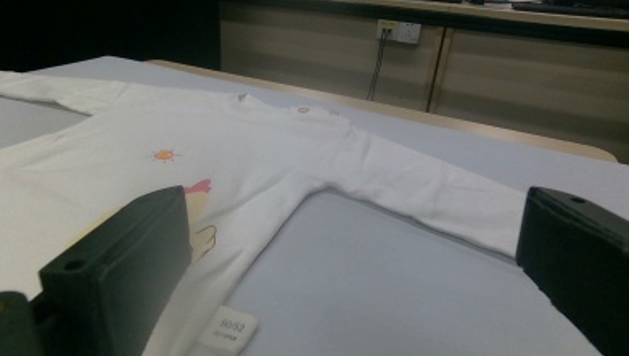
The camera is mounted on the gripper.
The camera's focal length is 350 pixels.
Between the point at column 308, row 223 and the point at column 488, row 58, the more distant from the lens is the point at column 488, row 58.
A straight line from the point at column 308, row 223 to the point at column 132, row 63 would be 51.4 centimetres long.
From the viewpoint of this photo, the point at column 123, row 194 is 26.3 centimetres away.
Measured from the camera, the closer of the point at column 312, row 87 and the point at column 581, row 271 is the point at column 581, row 271.
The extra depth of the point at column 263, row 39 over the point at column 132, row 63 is 101.6 centimetres.
